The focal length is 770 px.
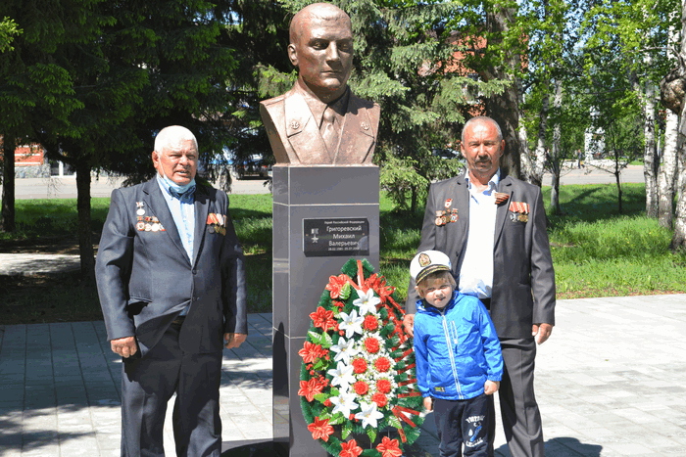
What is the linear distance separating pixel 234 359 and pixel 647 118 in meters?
19.4

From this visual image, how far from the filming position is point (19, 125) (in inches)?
347

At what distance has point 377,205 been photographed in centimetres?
490

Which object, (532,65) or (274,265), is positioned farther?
(532,65)

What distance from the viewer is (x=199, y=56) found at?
10.3 m

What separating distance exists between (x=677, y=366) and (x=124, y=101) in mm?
6888

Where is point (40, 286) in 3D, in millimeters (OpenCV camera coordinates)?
(-4939, 944, 12641)

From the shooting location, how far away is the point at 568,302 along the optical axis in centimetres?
1111

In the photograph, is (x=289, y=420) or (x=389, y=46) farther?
(x=389, y=46)

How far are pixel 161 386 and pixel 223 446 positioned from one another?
126 centimetres

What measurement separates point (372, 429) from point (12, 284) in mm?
10073

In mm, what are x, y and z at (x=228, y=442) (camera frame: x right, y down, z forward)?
(-770, 1447, 5219)

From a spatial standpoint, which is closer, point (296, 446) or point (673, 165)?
point (296, 446)

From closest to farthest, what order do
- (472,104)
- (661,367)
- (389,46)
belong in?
(661,367) < (389,46) < (472,104)

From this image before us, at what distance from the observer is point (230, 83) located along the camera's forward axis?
13602 millimetres

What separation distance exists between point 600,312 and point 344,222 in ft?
21.6

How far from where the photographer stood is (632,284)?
12219mm

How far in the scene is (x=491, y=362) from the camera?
387 centimetres

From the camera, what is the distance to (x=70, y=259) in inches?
629

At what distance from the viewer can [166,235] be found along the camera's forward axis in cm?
403

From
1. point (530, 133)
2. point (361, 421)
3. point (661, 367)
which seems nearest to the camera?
point (361, 421)

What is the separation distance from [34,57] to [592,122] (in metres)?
19.7

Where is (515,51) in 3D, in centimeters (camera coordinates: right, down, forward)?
(388, -398, 1734)
